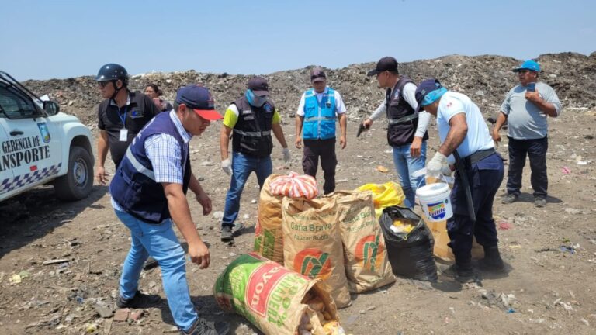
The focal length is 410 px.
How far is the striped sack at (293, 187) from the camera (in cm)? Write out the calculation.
Edges: (269, 181), (318, 188)
True span ~ 38.7 cm
Apparent span = sqrt((318 - 269)**2 + (188 - 181)**2) = 49 px
Depth = focal length * true span / apparent span = 410 * 38.7 / 49 = 323.8 cm
